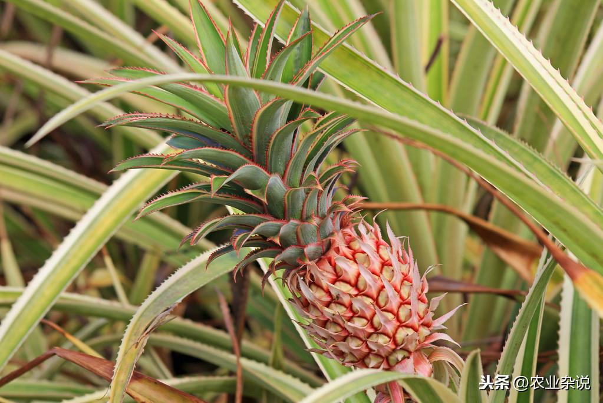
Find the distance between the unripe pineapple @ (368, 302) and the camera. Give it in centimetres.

I'd estimate 59.9 centimetres.

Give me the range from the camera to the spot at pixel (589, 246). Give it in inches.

Depth: 22.1 inches.

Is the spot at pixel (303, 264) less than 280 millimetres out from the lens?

No.

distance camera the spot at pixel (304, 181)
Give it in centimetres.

Roughly 61.2 centimetres.

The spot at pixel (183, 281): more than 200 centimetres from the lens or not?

No.

